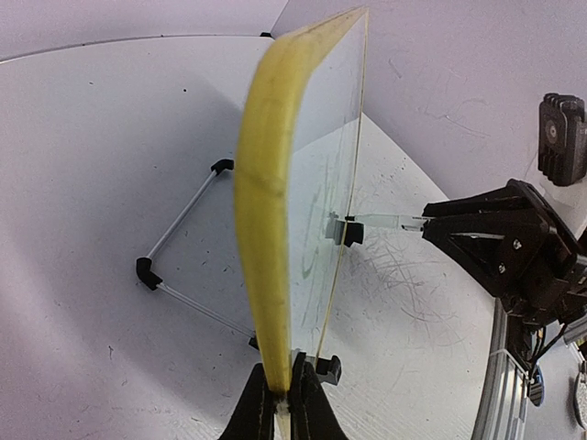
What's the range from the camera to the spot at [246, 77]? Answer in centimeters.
It's 46.9 centimeters away.
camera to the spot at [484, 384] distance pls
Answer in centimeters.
31.5 centimeters, roughly.
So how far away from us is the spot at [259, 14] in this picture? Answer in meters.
Roughly 0.600 meters.
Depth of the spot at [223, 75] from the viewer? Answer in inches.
Maybe 17.3 inches.
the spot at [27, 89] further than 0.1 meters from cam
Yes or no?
Yes.
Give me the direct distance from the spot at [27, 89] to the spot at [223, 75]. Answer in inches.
Straight line: 11.1 inches.
